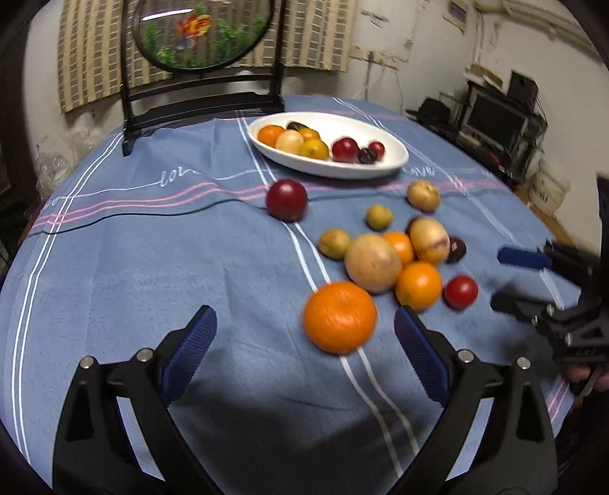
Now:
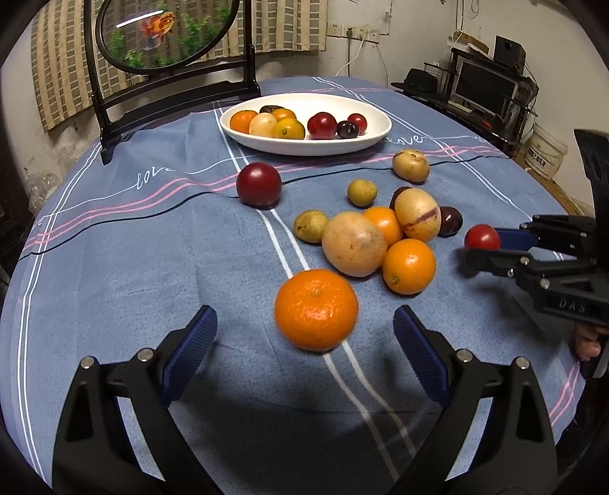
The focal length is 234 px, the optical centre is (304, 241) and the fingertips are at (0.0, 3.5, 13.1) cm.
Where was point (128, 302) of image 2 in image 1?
[152, 297]
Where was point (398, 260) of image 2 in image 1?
[410, 280]
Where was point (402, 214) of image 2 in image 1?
[417, 240]
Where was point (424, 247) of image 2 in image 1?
[433, 270]
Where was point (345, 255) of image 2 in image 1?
[366, 272]
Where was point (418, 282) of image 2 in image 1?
[425, 300]
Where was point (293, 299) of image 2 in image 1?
[325, 304]
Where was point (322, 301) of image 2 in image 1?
[350, 309]
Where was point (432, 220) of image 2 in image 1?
[442, 247]
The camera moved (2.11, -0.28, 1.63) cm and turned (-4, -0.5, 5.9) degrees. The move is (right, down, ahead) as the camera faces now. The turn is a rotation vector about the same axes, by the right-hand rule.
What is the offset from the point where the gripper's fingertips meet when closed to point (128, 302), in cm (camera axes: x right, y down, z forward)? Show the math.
In image 1: (152, 297)
Lens distortion: too large to triangulate
Depth: about 13.2 cm
Right of the camera: about -13.0 cm
Down from the camera: about 4.5 cm
From the fingertips = (right, down, depth) - fingertips = (-13.0, 4.5, 13.2) - (0.0, 3.5, 13.1) = (-13.0, 1.0, 0.1) cm
Between the fingers? no
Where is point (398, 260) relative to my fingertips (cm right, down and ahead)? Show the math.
In image 1: (410, 280)
Lens distortion: too large to triangulate
Depth: about 13.7 cm
Right of the camera: about 5.8 cm
Down from the camera: about 1.2 cm
From the fingertips = (right, down, depth) - fingertips = (5.8, 1.2, 13.7) - (0.0, 3.5, 13.1) = (5.8, -2.3, 0.6) cm
Between the fingers? no
